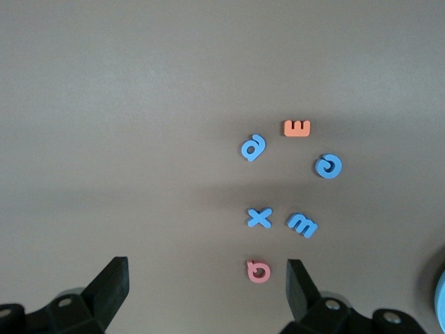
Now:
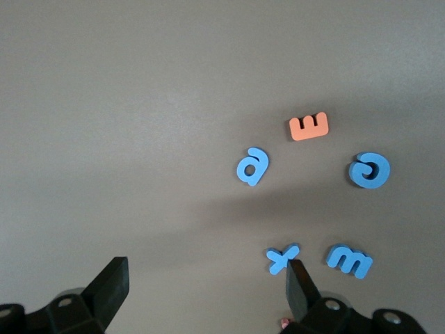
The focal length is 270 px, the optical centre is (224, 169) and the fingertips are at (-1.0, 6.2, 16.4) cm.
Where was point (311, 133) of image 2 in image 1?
[298, 133]
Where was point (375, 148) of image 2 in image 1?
[336, 152]
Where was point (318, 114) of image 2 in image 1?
[305, 121]
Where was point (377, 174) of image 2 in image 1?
[333, 169]
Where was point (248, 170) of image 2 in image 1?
[249, 150]
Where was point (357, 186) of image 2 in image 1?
[318, 175]
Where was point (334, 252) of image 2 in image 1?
[294, 217]
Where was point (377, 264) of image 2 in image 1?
[319, 229]
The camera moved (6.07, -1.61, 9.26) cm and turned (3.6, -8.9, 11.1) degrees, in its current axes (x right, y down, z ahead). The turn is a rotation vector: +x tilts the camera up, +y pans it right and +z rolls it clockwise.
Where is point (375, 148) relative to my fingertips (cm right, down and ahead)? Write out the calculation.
Same point in image 1: (336, 152)
Lens distortion: small
With the camera's turn undone = (336, 152) rotated by (-3.6, 8.9, -11.1) degrees = (384, 141)
Disparity in x = 384 - 375 = 9 px, too small to triangulate
Depth by eye ~ 24.2 cm
Right of the camera ~ 13.7 cm
Down from the camera ~ -1.9 cm
Offset = (right, down, depth) - fingertips = (13.7, -1.9, 24.2) - (-1.0, 6.2, 16.4) = (14.7, -8.1, 7.8) cm
If I closed now, would that point be between the fingertips? no
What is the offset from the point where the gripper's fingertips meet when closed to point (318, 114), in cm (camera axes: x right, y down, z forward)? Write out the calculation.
Same point in image 1: (305, 121)
Lens distortion: small
With the camera's turn undone = (305, 121) rotated by (-3.6, 8.9, -11.1) degrees = (342, 116)
Disparity in x = 342 - 318 = 24 px
Pixels from centre = 342 - 224 = 118 px
Depth = (focal length * move right - pixels from centre * move ahead) / disparity = (270 * 6.07 - 118 * 9.26) / 24 = (1638.9 - 1092.68) / 24 = 546.22 / 24 = 22.8 cm
Right of the camera = (x - centre x) * depth / focal length = (318 - 224) * 22.8 / 270 = 7.9 cm
Down from the camera = (y - centre y) * depth / focal length = (114 - 169) * 22.8 / 270 = -4.6 cm
Offset = (right, down, depth) - fingertips = (7.9, -4.6, 22.8) - (-1.0, 6.2, 16.4) = (8.9, -10.8, 6.4) cm
If I closed now, would that point be between the fingertips? no
